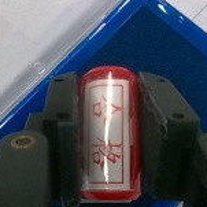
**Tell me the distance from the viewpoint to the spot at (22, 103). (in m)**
around 0.133 metres

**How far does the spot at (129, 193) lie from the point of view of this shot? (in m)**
around 0.100 metres

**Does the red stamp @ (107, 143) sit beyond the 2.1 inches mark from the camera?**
yep

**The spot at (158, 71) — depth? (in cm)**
around 14.3 centimetres

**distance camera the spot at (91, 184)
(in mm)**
around 99 millimetres

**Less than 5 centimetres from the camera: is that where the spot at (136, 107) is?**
nope

